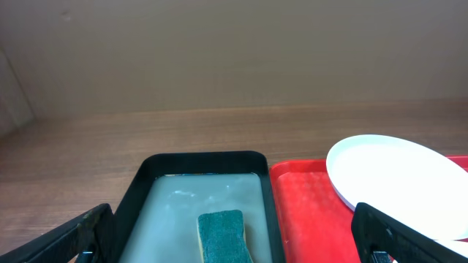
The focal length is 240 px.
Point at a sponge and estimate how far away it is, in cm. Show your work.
Location: (224, 235)
Opposite edges: (199, 242), (244, 235)
Apparent span = sqrt((244 - 199)**2 + (242 - 235)**2) = 46 px
Physical span ~ 4.8 cm
Depth = focal length * physical span / apparent span = 240 * 4.8 / 46 = 25.0 cm
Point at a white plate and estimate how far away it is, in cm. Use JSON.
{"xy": [395, 179], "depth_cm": 35.1}
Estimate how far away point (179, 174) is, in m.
0.389
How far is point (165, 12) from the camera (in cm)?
51.9
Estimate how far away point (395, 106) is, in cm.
59.6
